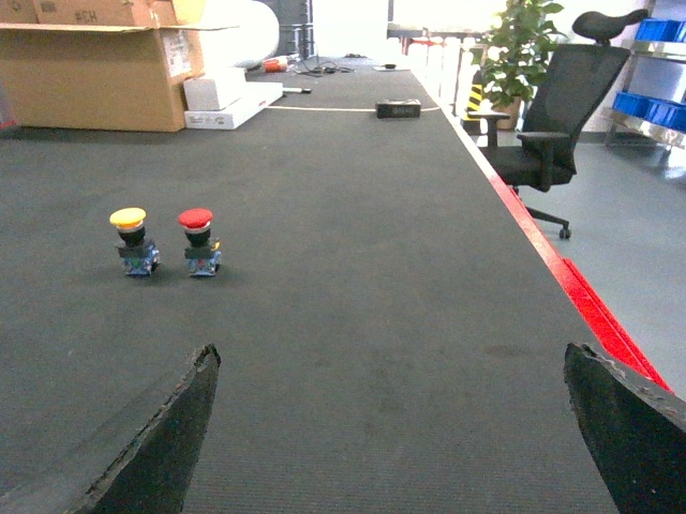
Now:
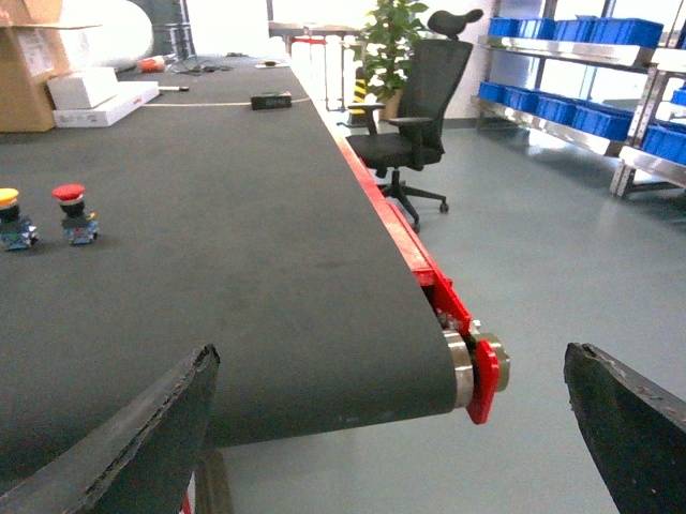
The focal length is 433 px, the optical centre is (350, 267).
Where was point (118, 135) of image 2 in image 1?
[243, 140]
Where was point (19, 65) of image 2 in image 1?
[161, 66]
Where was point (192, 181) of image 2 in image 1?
[319, 203]
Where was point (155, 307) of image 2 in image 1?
[285, 388]
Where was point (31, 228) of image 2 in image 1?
[154, 252]
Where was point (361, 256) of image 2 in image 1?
[543, 341]
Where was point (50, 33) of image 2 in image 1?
[192, 34]
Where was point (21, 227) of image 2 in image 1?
[145, 252]
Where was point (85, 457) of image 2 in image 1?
on the gripper
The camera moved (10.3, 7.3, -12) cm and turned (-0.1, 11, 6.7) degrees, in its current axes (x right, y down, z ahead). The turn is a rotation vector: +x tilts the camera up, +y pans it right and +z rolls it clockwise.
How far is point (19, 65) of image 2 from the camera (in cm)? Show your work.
Match in image 1: (161, 66)
Lens distortion: small
Corrected for the turn = (161, 66) rotated by (0.1, -11, -6.7) degrees = (25, 73)
Shift in y = 73 - 65 = 8 px, too small to triangulate
Estimated depth ≈ 107.3 cm
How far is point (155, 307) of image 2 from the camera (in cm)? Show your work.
Match in image 1: (285, 388)
Lens distortion: small
Corrected for the turn = (285, 388) rotated by (0.1, -11, -6.7) degrees = (212, 405)
Shift in y = 405 - 307 = 98 px
Pixels from centre = 405 - 267 = 138 px
Depth = (focal length · move down - pixels from centre · move ahead) / shift = (433 · 7.3 - 138 · (-12)) / 98 = (3160.9 - (-1656)) / 98 = 4816.9 / 98 = 49.2 cm
